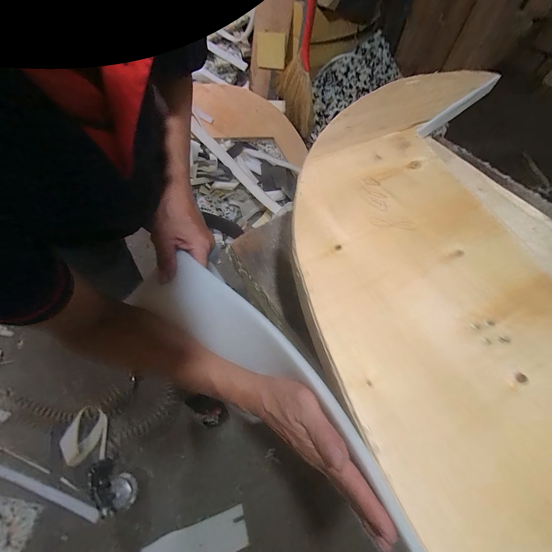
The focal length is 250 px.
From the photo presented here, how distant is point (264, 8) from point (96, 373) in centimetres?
195.1

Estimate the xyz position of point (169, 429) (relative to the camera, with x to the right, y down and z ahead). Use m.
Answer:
(-0.401, 0.579, 0.933)

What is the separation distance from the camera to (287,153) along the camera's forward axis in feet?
4.948

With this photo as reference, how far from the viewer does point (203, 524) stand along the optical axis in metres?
0.798

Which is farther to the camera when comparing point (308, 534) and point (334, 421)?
point (308, 534)

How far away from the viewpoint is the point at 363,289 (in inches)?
11.81

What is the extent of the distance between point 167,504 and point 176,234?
1.000 metres

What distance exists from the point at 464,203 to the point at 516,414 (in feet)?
0.926

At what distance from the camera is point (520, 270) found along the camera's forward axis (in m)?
0.321

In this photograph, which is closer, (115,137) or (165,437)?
(115,137)

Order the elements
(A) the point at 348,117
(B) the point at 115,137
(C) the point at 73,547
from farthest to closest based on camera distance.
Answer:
(C) the point at 73,547 → (A) the point at 348,117 → (B) the point at 115,137

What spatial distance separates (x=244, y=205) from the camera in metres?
1.467

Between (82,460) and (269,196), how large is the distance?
136.9cm

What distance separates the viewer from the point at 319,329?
0.273 metres

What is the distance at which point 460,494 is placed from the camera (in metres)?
0.210

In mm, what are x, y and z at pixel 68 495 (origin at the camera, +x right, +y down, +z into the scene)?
(-717, 758, 858)

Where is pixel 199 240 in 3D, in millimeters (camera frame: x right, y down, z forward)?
(-100, -46, 323)

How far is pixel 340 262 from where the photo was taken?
31.7cm

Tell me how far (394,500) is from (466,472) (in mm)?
71

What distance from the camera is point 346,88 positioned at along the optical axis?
4.624 ft

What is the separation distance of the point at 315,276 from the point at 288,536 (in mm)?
987

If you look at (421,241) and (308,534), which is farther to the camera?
(308,534)

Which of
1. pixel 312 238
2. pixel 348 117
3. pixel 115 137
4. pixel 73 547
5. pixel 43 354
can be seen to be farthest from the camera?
pixel 43 354
